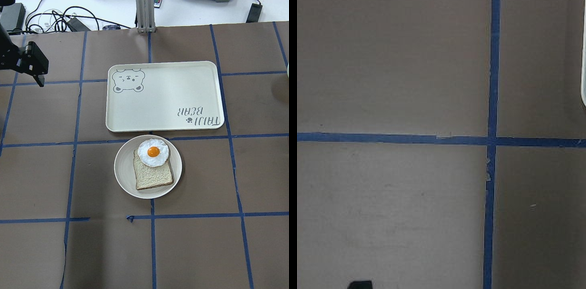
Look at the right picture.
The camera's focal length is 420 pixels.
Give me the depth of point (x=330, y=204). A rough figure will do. approx. 0.50 metres
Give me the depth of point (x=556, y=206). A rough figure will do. approx. 0.48 metres
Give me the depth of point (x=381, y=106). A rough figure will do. approx. 0.49 metres
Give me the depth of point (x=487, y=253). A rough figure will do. approx. 0.49 metres
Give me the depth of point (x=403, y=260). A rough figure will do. approx. 0.50 metres
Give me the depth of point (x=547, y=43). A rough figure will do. approx. 0.47 metres
